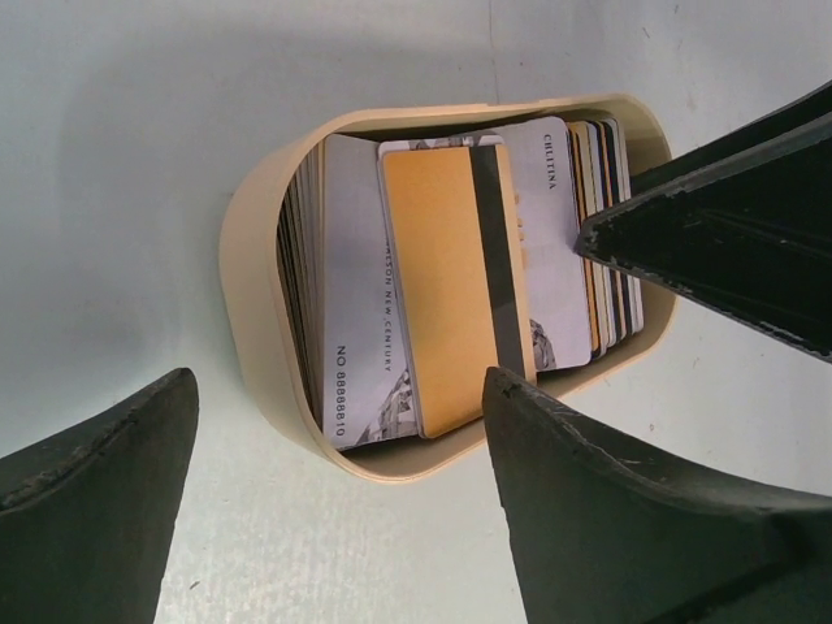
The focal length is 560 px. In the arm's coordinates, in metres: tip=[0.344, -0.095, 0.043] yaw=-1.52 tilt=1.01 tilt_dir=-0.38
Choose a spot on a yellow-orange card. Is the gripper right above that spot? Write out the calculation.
Yellow-orange card: at (447, 286)
Going straight down, the gripper lands at: (333, 379)
Gap right in the picture ≈ 0.040 m
Gap up in the picture ≈ 0.026 m
Picture right, in the arm's axes = (cos(yaw), sin(yaw)) = (cos(-1.52), sin(-1.52)) = (0.051, -0.999)
Picture up, in the arm's axes = (-sin(yaw), cos(yaw)) = (0.999, 0.051)
Move = gap right × picture right + gap up × picture up = 0.040 × (0.051, -0.999) + 0.026 × (0.999, 0.051) = (0.028, -0.039) m
Target = tip + move = (0.344, -0.095) + (0.028, -0.039) = (0.372, -0.134) m
Length of the move = √(0.028² + (-0.039)²) = 0.048 m
Lined up (within 0.02 m)? 0.048 ≥ 0.02, so no
